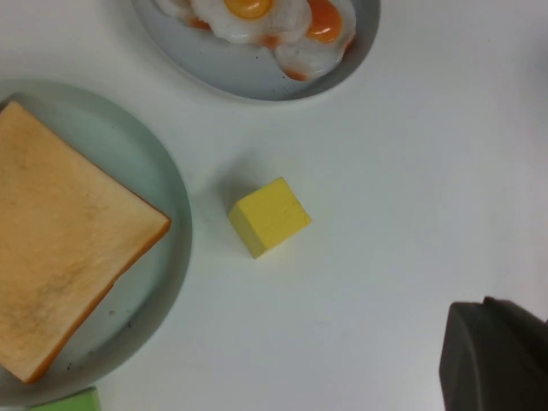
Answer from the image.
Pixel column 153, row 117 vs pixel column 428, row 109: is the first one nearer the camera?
yes

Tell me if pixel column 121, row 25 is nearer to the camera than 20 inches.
yes

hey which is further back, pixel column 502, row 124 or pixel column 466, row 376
pixel column 502, row 124

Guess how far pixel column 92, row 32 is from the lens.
14 inches

